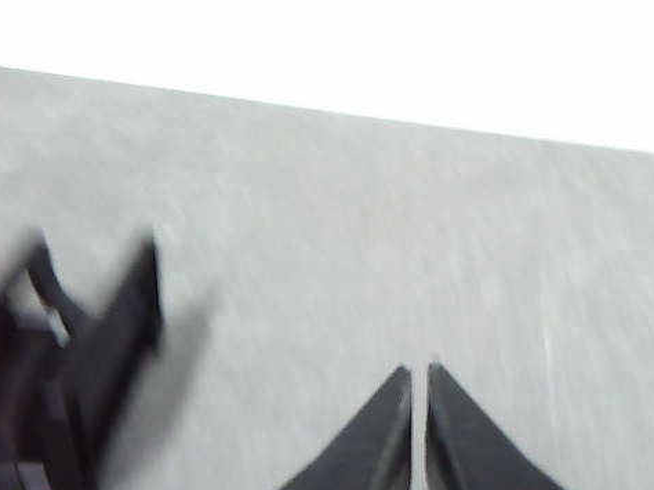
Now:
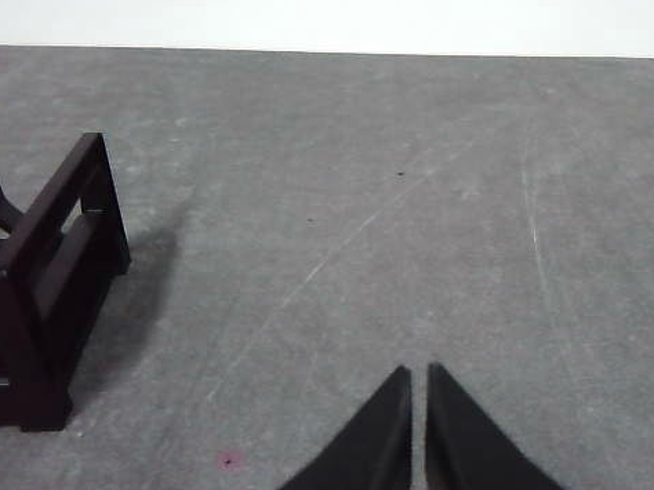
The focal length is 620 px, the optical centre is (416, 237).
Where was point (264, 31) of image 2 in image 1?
[310, 93]
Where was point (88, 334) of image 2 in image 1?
[119, 415]
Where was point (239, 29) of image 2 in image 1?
[287, 89]
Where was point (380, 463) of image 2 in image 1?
on the gripper
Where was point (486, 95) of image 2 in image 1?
[515, 182]
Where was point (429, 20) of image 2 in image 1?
[469, 99]
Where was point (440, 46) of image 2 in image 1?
[476, 124]
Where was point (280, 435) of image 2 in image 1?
out of view
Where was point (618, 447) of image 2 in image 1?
out of view
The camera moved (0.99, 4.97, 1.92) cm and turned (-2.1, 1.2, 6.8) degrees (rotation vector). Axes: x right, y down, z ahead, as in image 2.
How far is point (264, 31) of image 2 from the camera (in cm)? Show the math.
In image 1: (310, 93)
Lens distortion: small
Without the rotation = (310, 93) rotated by (2.1, -1.2, -6.8) degrees = (278, 83)
Shift in y = 83 - 31 = 52 px
Pixels from centre = 83 - 237 = -154 px
Depth = (focal length · move down - pixels from centre · move ahead) / shift = (620 · 4.97 - (-154) · 1.92) / 52 = (3081.4 - (-295.68)) / 52 = 3377.08 / 52 = 64.9 cm
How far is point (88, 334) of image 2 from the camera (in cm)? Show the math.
In image 1: (119, 415)
Lens distortion: small
Without the rotation = (119, 415) rotated by (2.1, -1.2, -6.8) degrees = (128, 427)
Shift in y = 427 - 334 = 93 px
Pixels from centre = 427 - 237 = 190 px
Depth = (focal length · move down - pixels from centre · move ahead) / shift = (620 · 4.97 - 190 · 1.92) / 93 = (3081.4 - 364.8) / 93 = 2716.6 / 93 = 29.2 cm
